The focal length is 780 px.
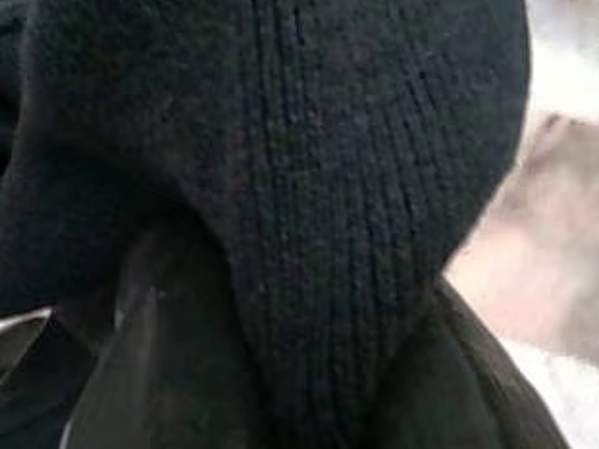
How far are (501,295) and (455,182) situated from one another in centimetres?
81.8

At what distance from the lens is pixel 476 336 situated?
0.066 m

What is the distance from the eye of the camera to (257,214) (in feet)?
0.198

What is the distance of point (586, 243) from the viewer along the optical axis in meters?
0.888

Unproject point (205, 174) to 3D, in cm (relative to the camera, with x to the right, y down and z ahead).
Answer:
(-0.8, -0.4, 6.4)

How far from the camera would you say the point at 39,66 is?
0.231 feet

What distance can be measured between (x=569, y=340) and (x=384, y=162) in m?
0.831

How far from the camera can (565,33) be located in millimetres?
1010

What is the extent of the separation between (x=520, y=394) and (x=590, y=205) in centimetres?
89.8

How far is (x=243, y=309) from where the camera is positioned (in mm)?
60

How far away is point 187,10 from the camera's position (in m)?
0.064

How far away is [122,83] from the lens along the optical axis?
0.225 ft

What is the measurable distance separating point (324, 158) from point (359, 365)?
16mm

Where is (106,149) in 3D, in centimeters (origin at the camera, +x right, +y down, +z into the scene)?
(-1.9, -0.7, 7.4)

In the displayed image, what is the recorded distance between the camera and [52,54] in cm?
6.9

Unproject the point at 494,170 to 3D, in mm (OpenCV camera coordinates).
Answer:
(15, -4, 65)

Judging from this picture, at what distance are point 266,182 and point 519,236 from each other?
85.8 cm
